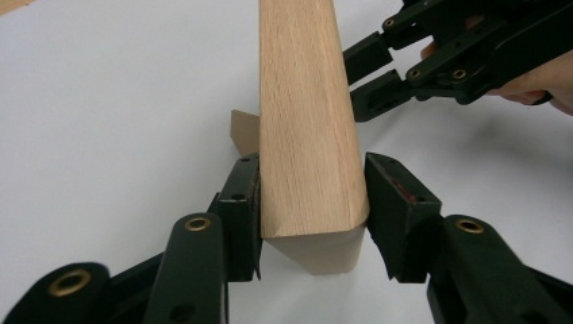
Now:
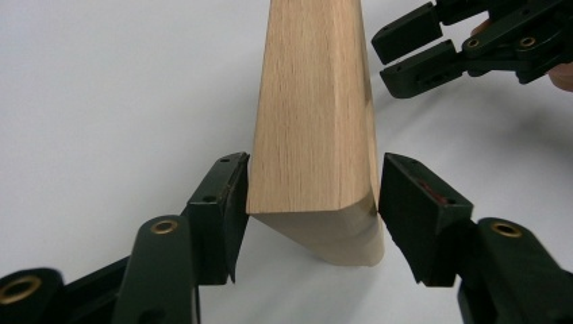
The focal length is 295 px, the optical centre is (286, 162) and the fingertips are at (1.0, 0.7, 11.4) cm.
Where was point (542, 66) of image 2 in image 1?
[478, 92]
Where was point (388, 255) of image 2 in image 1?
[362, 259]
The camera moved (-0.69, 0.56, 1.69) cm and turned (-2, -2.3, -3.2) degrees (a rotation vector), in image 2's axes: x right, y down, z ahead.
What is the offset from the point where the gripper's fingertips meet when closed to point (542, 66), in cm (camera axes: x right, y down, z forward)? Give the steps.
Same point in image 1: (478, 92)
Lens distortion: small
Without the rotation = (478, 92) rotated by (2, 2.3, 3.2) degrees = (501, 91)
Parallax in x = 501 − 542 = -41 px
Pixels from centre = 501 − 286 = 215 px
Depth = (focal length × move right − pixels from centre × move ahead) ÷ parallax = (295 × (-0.69) − 215 × 1.69) ÷ (-41) = (-203.55 − 363.35) ÷ (-41) = -566.9 ÷ (-41) = 13.8 cm
Right of the camera = (x − centre x) × depth ÷ focal length = (542 − 286) × 13.8 ÷ 295 = 12.0 cm
Down from the camera = (y − centre y) × depth ÷ focal length = (66 − 162) × 13.8 ÷ 295 = -4.5 cm
Offset = (right, down, depth) − fingertips = (12.0, -4.5, 13.8) − (1.0, 0.7, 11.4) = (11.0, -5.2, 2.4) cm
Between the fingers? no
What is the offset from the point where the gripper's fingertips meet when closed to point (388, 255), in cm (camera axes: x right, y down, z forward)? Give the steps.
Same point in image 1: (362, 259)
Lens distortion: small
Without the rotation = (362, 259) rotated by (2, 2.3, 3.2) degrees = (369, 253)
Parallax in x = 369 − 388 = -19 px
Pixels from centre = 369 − 286 = 83 px
Depth = (focal length × move right − pixels from centre × move ahead) ÷ parallax = (295 × (-0.69) − 83 × 1.69) ÷ (-19) = (-203.55 − 140.27) ÷ (-19) = -343.82 ÷ (-19) = 18.1 cm
Right of the camera = (x − centre x) × depth ÷ focal length = (388 − 286) × 18.1 ÷ 295 = 6.3 cm
Down from the camera = (y − centre y) × depth ÷ focal length = (255 − 162) × 18.1 ÷ 295 = 5.7 cm
Offset = (right, down, depth) − fingertips = (6.3, 5.7, 18.1) − (1.0, 0.7, 11.4) = (5.3, 5.0, 6.7) cm
Between the fingers? no
